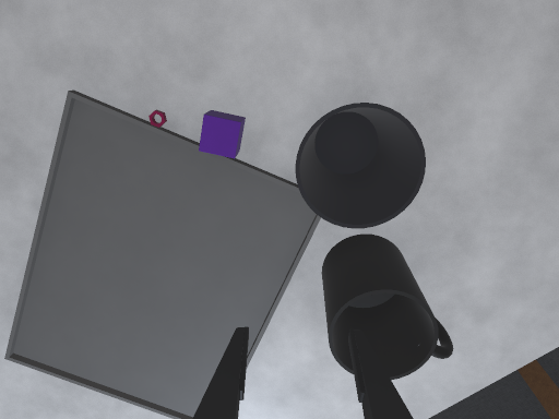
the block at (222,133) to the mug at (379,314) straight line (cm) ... 22.7
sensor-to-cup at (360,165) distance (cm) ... 37.7
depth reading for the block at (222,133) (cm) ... 34.6
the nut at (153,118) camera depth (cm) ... 37.2
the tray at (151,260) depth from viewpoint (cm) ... 41.9
